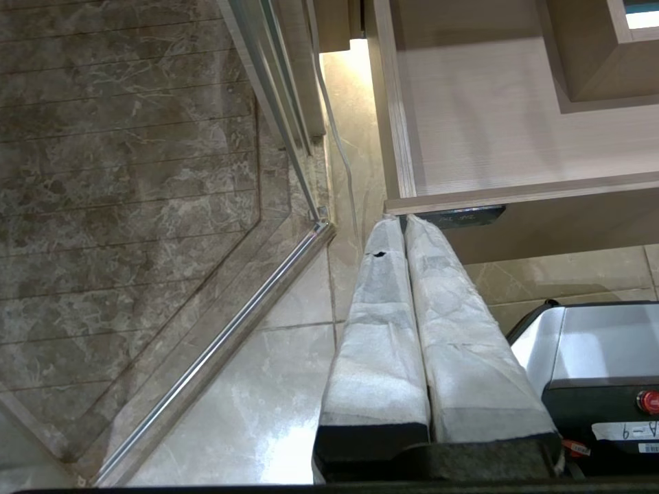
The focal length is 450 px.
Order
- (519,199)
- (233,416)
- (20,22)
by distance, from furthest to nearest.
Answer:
(20,22) → (233,416) → (519,199)

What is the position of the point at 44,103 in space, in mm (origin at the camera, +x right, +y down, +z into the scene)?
(-571, -288, 952)

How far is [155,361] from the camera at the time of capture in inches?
30.46

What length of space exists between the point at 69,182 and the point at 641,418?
0.998m

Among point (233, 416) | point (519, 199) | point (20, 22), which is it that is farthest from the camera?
point (20, 22)

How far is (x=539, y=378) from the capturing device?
0.506m

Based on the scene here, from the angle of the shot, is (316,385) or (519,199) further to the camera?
(316,385)

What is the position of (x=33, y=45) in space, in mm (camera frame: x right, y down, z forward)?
(-619, -424, 998)

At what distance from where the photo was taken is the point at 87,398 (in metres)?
0.770

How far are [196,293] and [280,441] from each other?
29.0 cm

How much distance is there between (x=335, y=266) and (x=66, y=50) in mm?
737

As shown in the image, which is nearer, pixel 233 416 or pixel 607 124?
pixel 607 124

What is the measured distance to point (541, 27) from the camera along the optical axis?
2.011ft

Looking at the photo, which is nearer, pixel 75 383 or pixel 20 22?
pixel 75 383

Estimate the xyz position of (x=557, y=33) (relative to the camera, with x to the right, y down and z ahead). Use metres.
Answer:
(0.313, -0.293, 0.595)

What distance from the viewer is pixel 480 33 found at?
0.621m

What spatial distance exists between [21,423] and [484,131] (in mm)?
859

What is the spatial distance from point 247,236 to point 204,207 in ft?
0.334

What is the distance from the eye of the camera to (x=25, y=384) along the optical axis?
793 mm

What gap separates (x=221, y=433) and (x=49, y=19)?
0.938 metres

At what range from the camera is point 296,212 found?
818mm

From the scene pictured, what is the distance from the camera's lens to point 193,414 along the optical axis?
76.0 cm

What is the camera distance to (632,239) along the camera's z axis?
481mm
